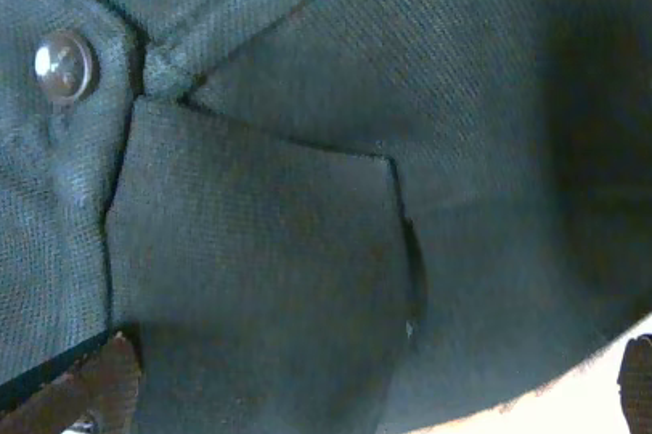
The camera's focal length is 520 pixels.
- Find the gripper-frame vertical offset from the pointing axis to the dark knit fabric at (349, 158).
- up 0.030 meters
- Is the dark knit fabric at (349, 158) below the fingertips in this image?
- no
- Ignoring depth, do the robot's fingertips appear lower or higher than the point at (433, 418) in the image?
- higher
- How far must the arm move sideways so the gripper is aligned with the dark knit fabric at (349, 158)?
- left 0.006 meters
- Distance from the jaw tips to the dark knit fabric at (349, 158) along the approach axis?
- 0.023 meters
